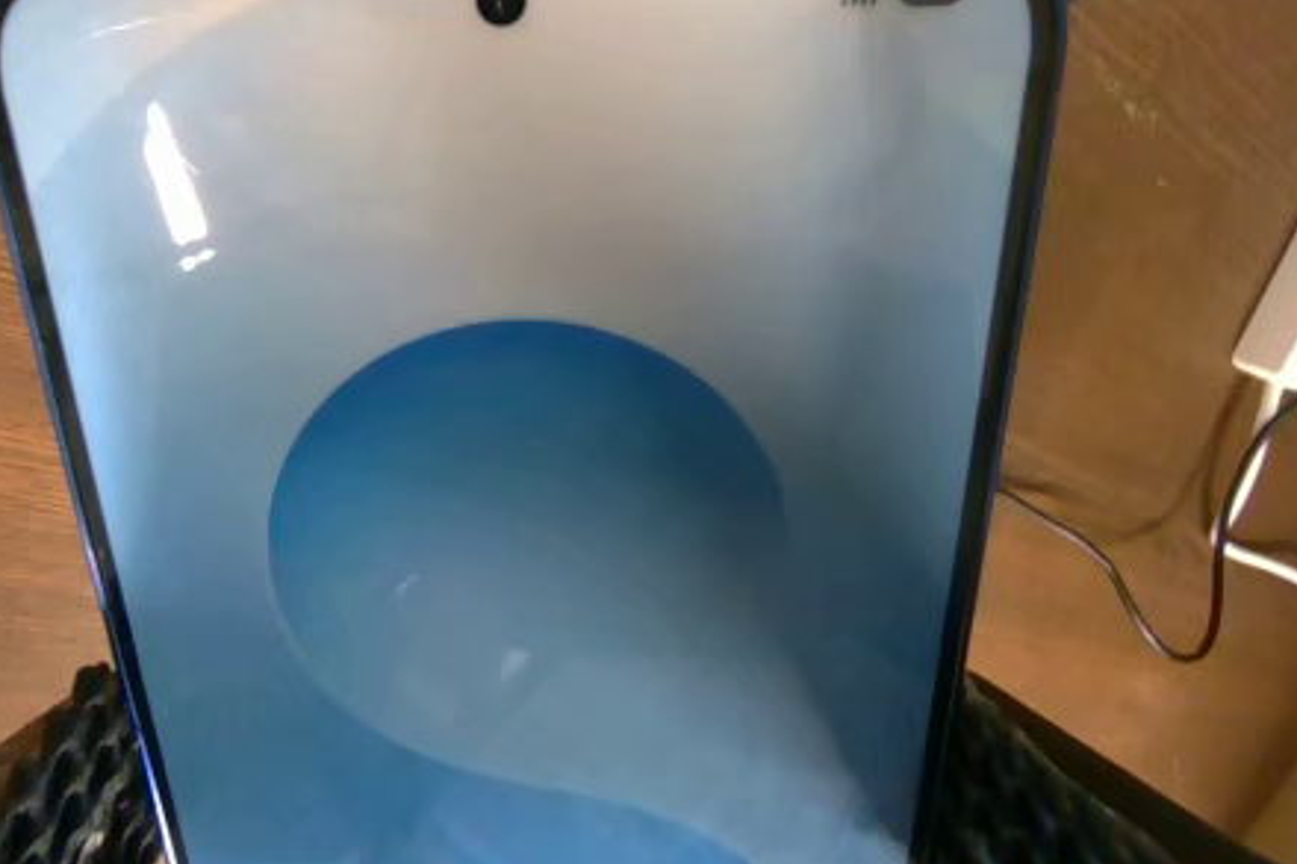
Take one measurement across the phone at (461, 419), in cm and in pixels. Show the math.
Real size ≈ 7.4 cm
Edges: (60, 432), (1003, 403)
Apparent size = sqrt((1003 - 60)^2 + (432 - 403)^2) = 943 px
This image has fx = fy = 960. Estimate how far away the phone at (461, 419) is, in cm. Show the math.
Distance = focal length * real size / apparent size = 960 * 7.4 / 943 = 7.5 cm
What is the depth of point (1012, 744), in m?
0.08
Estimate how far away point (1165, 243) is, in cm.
42.4
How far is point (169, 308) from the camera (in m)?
0.07
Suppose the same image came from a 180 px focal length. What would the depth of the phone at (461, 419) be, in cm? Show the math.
Distance = focal length * real size / apparent size = 180 * 7.4 / 943 = 1.4 cm
